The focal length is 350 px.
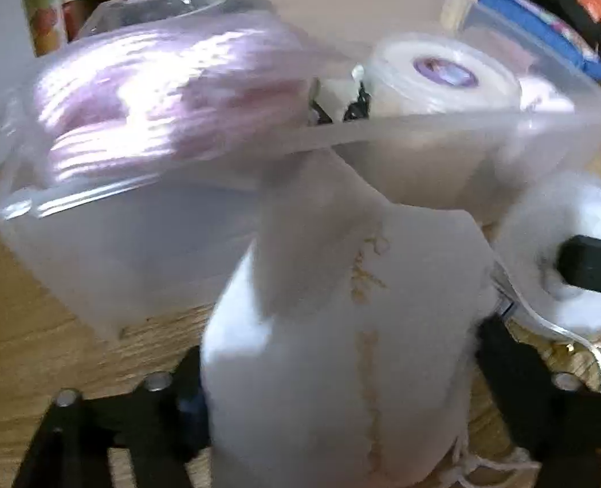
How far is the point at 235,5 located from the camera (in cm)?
17.4

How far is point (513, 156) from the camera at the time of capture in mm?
113

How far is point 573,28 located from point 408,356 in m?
0.398

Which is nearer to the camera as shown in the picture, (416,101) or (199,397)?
(199,397)

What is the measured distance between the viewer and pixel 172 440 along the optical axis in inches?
2.55

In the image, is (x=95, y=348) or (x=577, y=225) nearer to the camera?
(x=577, y=225)

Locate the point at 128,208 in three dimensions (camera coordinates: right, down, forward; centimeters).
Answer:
(-4.3, -0.8, 7.9)

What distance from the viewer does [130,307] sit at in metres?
0.116

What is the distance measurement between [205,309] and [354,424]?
0.074m

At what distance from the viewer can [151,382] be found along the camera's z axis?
80 millimetres

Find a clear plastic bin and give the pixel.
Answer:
(134,244)

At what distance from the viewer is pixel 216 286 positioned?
4.89 inches

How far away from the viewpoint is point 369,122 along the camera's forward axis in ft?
0.281

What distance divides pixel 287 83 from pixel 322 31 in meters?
0.187

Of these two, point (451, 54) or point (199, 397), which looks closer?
point (199, 397)

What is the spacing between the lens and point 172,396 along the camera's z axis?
0.252 feet

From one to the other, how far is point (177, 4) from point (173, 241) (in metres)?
0.155

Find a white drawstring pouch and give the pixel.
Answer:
(329, 365)

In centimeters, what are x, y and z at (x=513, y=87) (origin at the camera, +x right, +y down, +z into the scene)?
(9.2, -6.9, 12.3)
